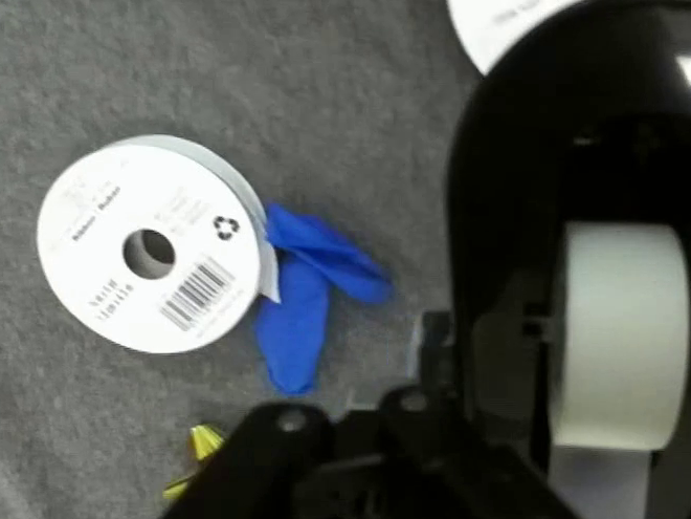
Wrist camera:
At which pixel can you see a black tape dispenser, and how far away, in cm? x=640, y=178, 12.8 centimeters
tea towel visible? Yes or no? No
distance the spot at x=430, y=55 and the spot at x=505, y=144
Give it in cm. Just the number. 16.6
